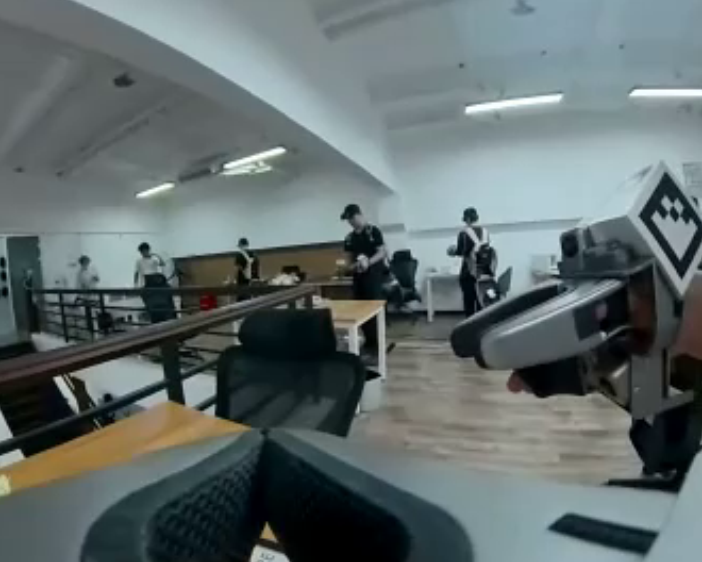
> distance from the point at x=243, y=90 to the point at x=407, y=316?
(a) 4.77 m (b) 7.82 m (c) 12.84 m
a
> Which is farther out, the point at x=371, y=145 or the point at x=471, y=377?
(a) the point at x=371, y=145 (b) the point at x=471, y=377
a
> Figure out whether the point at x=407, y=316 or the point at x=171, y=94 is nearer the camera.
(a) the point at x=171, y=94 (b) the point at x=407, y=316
a
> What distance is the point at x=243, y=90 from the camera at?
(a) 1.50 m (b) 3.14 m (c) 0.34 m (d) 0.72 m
a
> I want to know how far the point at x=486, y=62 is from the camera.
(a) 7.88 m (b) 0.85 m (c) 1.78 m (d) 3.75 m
d
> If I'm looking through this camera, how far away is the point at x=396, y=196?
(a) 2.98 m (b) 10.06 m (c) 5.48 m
c
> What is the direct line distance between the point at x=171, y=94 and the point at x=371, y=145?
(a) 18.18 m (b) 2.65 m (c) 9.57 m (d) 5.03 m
b
